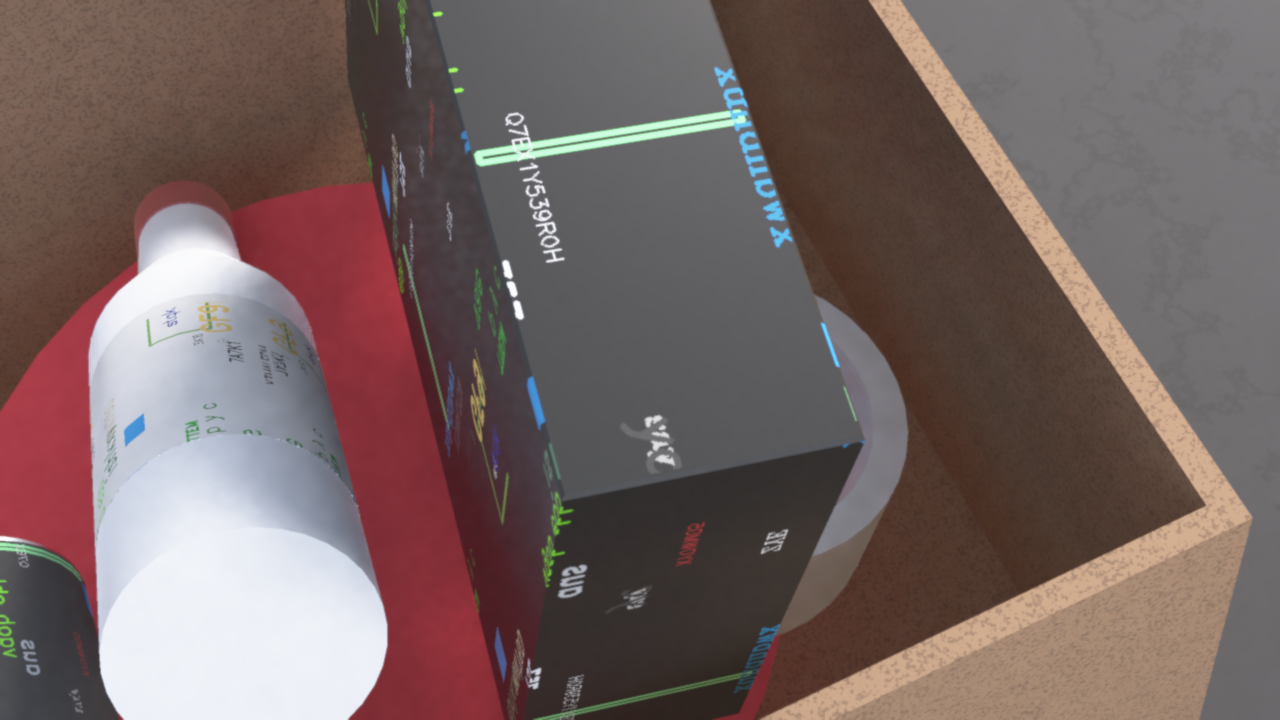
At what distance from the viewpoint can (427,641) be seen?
59.5cm

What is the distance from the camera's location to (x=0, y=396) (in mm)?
698

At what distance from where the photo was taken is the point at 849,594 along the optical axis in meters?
0.665

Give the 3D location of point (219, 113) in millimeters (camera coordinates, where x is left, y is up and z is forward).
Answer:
(133, 78, 631)

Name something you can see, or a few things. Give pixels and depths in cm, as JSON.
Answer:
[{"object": "bottle", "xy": [222, 490], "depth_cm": 42.2}]

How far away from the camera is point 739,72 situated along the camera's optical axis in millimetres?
723

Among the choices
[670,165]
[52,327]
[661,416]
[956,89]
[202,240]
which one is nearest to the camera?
[661,416]

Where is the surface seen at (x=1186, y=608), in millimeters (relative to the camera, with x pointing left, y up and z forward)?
(-126, -57, 459)

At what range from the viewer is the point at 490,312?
393 millimetres

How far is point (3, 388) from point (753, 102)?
0.932ft

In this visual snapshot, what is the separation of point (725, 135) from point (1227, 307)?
36.0 centimetres

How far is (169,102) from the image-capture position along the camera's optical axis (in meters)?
0.618

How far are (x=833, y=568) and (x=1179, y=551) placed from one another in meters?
0.132

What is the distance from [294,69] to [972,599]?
279 mm

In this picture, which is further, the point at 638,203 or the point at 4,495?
the point at 4,495

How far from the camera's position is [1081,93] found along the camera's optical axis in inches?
29.62

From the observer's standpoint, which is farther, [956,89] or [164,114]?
[164,114]

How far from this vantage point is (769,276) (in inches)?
14.92
